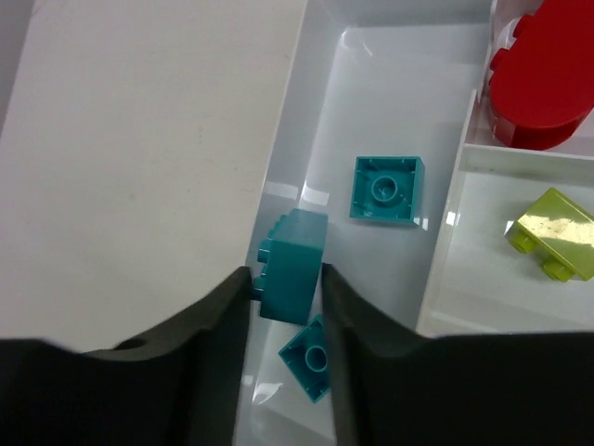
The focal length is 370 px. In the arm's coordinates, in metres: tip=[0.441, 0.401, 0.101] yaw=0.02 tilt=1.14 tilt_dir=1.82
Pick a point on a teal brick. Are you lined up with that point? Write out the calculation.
Teal brick: at (292, 267)
Spot straight below the gripper: (285, 272)
Gap right in the image ≈ 0.011 m
Gap up in the image ≈ 0.001 m
Image right, in the arm's axes = (cos(yaw), sin(yaw)) = (cos(0.02), sin(0.02)) = (1.000, 0.020)
Image up, in the arm's axes = (-sin(yaw), cos(yaw)) = (-0.020, 1.000)
Move = gap right * image right + gap up * image up = 0.011 * (1.000, 0.020) + 0.001 * (-0.020, 1.000) = (0.011, 0.001) m
Target = tip + move = (0.441, 0.401) + (0.011, 0.001) = (0.452, 0.402) m
Length of the move = sqrt(0.011^2 + 0.001^2) = 0.011 m
Lined up (within 0.02 m)? 0.011 < 0.02, so yes
